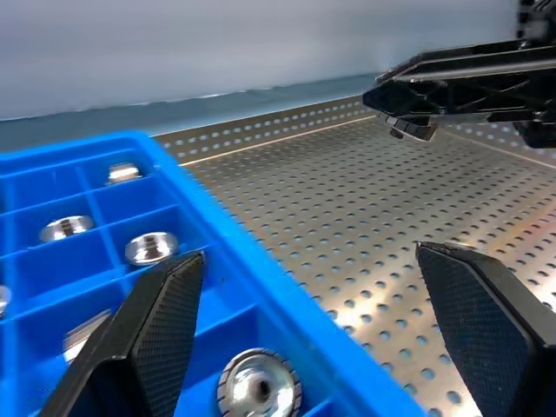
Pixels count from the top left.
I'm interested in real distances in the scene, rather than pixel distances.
Checking: how far is pixel (182, 141) from pixel (217, 164)?
About 2.1 inches.
Of pixel (6, 262) and pixel (103, 358), which has the smaller depth?
Pixel (103, 358).
Give the depth of pixel (252, 347) relative to the camera.
About 6.9 inches.
how far away is pixel (252, 347) from pixel (103, 358)
About 4.9 inches.
How far away does pixel (249, 278) sit from the point where this was shot?
About 6.2 inches.
Which lies at the greater depth: pixel (182, 141) or pixel (316, 321)?
Pixel (182, 141).
Kindly provide the distance between pixel (249, 278) and pixel (316, 321).
About 1.6 inches.
does pixel (217, 164) sit further than 38 inches away from the lens
True or false?
False.
